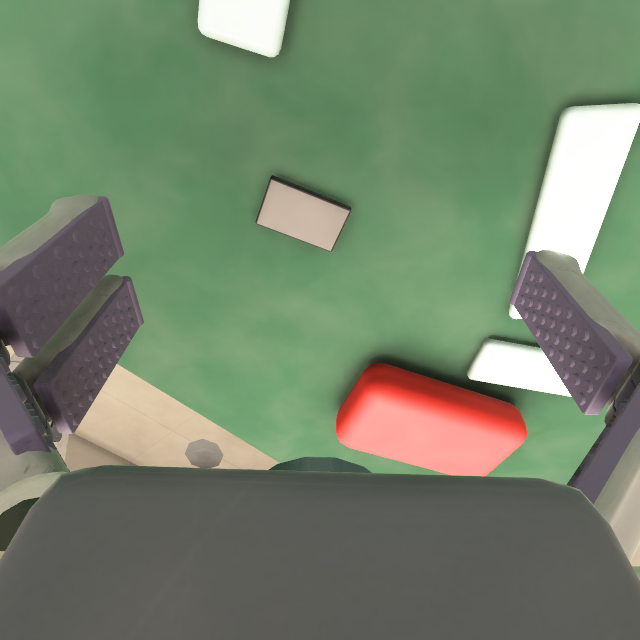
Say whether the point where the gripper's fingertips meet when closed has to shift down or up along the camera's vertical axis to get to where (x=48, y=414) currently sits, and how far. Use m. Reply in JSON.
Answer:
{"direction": "down", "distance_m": 0.040}

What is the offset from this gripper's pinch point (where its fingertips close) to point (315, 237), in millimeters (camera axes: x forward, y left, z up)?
(53, 3, 20)

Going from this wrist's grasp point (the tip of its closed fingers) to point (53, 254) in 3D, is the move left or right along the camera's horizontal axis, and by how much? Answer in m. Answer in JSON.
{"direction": "left", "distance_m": 0.061}

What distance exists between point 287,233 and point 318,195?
0.071ft

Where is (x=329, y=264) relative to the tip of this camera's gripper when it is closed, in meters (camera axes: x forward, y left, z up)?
(0.066, -0.004, 0.010)

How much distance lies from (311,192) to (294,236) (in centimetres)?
2.1

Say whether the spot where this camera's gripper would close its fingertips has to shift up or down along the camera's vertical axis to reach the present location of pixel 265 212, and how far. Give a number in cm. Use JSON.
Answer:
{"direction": "up", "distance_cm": 3.0}

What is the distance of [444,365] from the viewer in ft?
0.772

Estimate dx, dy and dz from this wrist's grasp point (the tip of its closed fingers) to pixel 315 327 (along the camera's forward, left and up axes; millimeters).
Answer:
(89, 3, -19)

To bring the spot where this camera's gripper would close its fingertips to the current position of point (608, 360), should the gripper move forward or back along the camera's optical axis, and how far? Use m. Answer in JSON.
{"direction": "back", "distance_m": 0.041}

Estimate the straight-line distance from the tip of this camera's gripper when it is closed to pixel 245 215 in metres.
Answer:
0.069

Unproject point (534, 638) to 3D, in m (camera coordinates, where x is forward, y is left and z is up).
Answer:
(0.017, -0.009, -0.013)

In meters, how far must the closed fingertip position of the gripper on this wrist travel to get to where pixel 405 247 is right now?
0.073

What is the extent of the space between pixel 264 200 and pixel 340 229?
3.4 centimetres

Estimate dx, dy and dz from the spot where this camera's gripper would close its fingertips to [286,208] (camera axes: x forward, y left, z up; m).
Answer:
(0.046, 0.015, 0.031)

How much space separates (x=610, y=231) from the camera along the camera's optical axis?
18.4cm

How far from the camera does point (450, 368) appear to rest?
0.237m

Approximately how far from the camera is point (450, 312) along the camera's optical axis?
8.39 inches

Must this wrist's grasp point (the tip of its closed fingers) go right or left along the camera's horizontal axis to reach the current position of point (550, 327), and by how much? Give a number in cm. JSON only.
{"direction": "right", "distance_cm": 6.0}

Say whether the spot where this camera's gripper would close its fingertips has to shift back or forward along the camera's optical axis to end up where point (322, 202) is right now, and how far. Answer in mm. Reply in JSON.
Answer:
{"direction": "forward", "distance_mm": 44}
